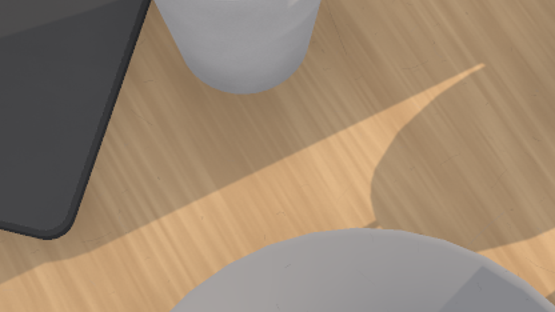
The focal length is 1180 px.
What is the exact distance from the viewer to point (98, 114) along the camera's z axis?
19.24 inches

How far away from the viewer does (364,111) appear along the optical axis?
0.496m

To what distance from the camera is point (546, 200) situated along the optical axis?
0.480 meters

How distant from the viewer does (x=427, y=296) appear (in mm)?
452

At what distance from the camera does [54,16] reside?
506 millimetres
